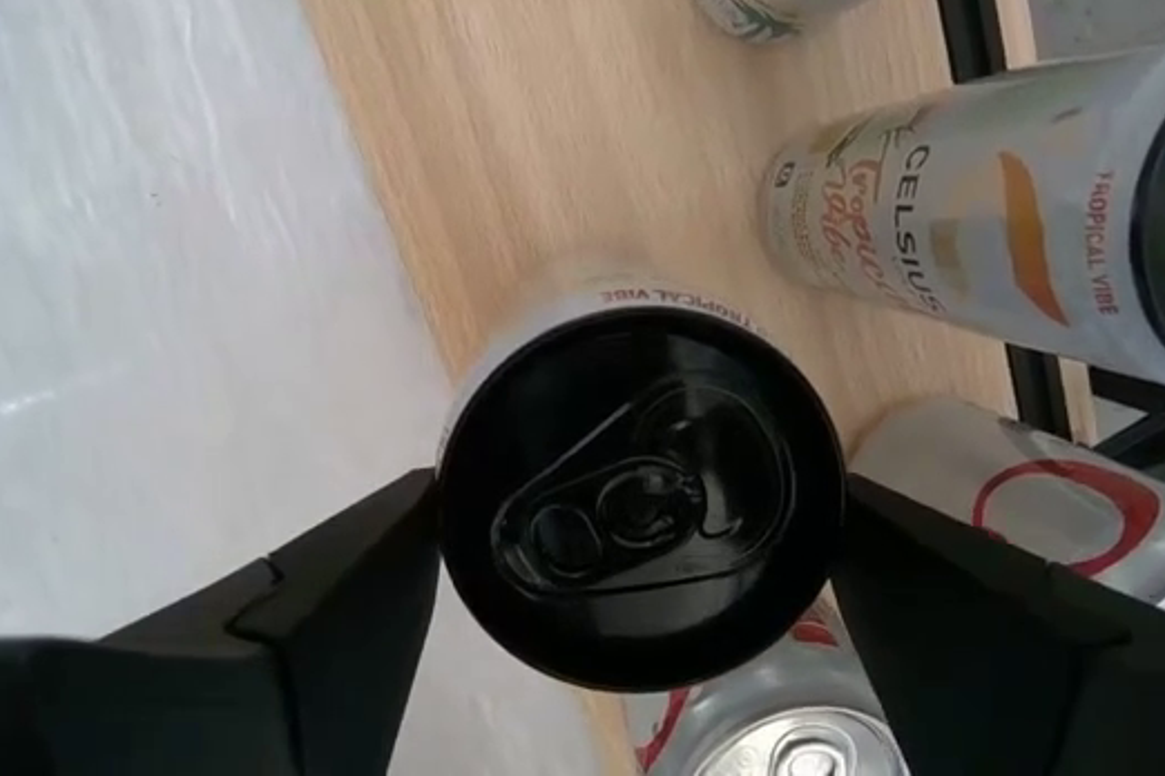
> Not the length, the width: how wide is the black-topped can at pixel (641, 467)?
The black-topped can at pixel (641, 467): about 2.2 inches.
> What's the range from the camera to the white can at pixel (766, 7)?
Its depth is about 8.0 inches.
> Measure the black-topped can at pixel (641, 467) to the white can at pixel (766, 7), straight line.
~6.5 inches
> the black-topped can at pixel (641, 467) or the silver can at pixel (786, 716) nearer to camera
The black-topped can sits closer.
